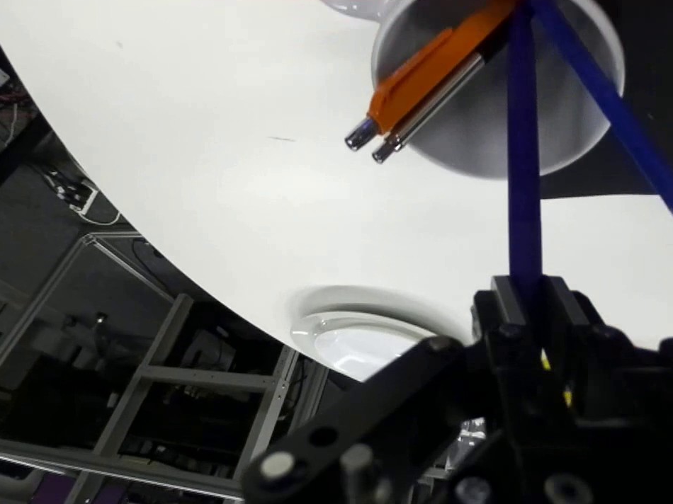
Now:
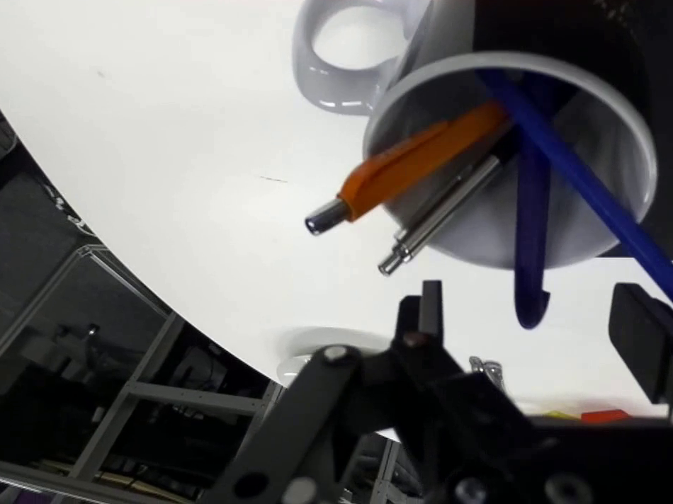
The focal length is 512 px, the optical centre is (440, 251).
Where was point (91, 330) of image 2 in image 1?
[99, 319]
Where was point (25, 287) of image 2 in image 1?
[31, 279]
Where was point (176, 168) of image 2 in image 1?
[190, 134]
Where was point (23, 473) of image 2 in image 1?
[47, 453]
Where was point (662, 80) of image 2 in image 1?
[629, 22]
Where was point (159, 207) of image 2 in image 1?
[175, 173]
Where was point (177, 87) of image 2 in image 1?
[190, 54]
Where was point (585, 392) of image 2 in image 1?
hidden
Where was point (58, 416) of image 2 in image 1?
[73, 403]
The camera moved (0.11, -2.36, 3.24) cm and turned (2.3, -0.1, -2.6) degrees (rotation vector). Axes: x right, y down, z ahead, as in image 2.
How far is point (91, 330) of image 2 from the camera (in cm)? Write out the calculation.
Same point in image 1: (99, 319)
Lens distortion: small
Without the rotation = (99, 319) rotated by (-2.3, 0.1, 2.6) degrees = (95, 324)
Shift in y = 324 − 330 = -6 px, too small to triangulate
Depth ≈ 262.7 cm
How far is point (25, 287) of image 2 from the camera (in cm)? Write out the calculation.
Same point in image 1: (31, 279)
Lens distortion: small
Without the rotation = (31, 279) rotated by (-2.3, 0.1, 2.6) degrees = (30, 281)
Shift in y = 281 − 287 = -6 px, too small to triangulate
Depth ≈ 243.8 cm
